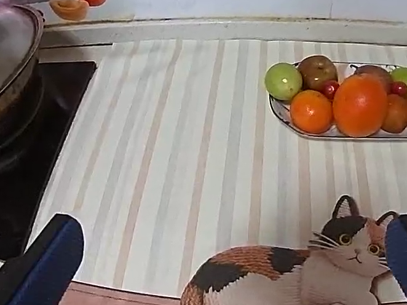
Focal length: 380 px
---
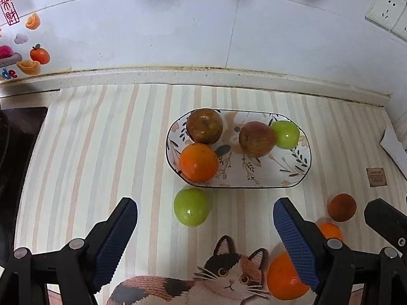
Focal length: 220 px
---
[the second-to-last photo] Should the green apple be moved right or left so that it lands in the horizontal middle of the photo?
left
